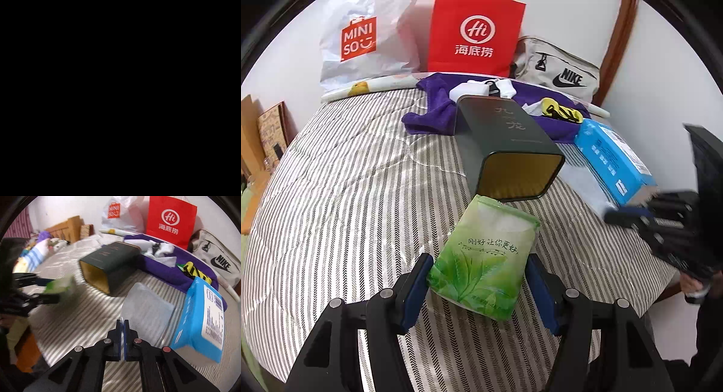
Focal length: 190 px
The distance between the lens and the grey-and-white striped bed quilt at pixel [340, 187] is six inches.
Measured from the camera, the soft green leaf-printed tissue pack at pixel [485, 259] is four inches away.
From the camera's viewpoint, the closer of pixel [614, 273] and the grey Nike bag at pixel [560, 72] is pixel [614, 273].
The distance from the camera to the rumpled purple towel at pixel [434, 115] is eight inches.
